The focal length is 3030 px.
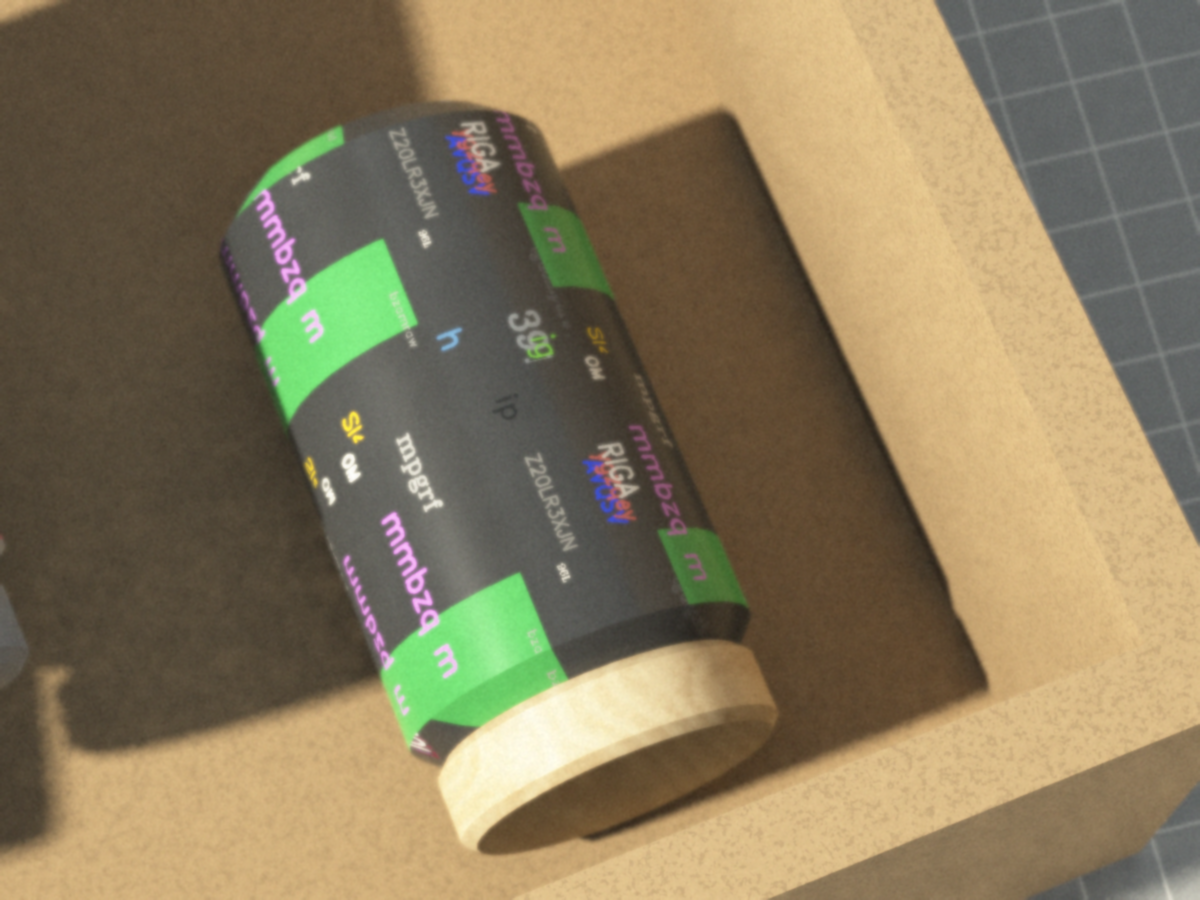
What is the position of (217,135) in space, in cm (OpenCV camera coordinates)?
(-7.5, -6.2, 59.5)

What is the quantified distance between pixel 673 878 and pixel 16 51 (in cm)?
25.4

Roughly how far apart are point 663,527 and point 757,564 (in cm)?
5.9

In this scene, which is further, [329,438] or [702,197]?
[702,197]

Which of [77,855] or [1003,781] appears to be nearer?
[1003,781]

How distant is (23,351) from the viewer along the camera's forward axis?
581mm

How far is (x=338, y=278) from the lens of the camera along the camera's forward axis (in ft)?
1.71

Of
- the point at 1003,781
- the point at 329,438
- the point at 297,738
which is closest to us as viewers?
the point at 1003,781

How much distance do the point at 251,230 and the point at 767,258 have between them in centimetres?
10.7

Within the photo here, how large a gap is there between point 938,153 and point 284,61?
180 mm

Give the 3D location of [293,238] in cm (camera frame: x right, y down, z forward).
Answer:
(-5.3, -3.7, 52.5)

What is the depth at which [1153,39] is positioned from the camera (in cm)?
60.2

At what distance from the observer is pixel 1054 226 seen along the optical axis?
59.0 cm

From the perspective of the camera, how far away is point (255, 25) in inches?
23.70

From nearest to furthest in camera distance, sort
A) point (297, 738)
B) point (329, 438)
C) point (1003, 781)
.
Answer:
point (1003, 781), point (329, 438), point (297, 738)

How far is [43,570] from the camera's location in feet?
1.86

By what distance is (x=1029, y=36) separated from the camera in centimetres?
60.3

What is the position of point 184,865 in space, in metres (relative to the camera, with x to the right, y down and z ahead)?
(-0.075, 0.075, 0.549)

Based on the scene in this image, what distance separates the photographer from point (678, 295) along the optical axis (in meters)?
0.58

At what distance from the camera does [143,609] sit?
0.56 meters

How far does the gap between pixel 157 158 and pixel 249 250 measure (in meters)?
0.07

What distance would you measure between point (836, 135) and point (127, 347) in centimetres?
15.2
